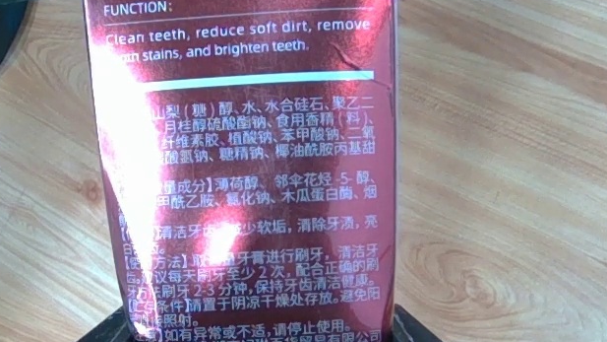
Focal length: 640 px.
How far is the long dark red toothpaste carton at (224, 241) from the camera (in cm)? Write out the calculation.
Physical size ~ 5.1 cm
Edges: (113, 244), (394, 237)
Apparent size = sqrt((394 - 113)**2 + (244 - 237)**2) = 281 px
Distance from the camera = focal length * physical size / apparent size = 640 * 5.1 / 281 = 11.6 cm
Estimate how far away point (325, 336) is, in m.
0.115
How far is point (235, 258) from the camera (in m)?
0.115
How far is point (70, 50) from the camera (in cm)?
35.2
